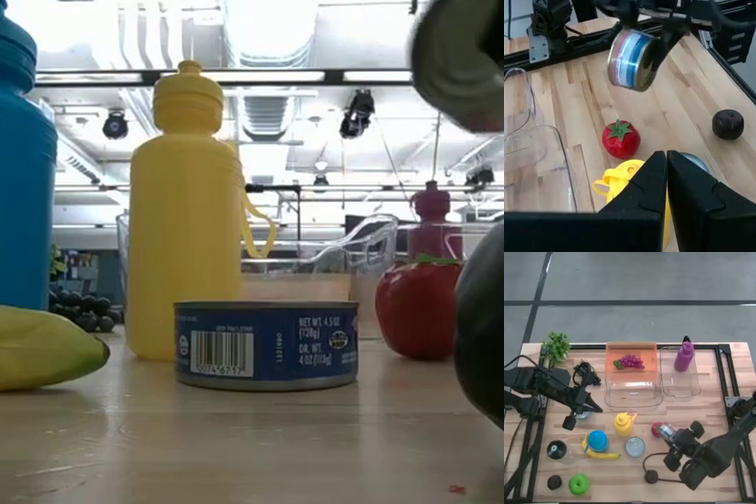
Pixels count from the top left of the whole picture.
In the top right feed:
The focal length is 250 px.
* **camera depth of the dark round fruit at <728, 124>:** 43.4 cm
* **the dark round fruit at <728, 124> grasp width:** 5.4 cm
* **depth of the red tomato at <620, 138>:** 41.6 cm
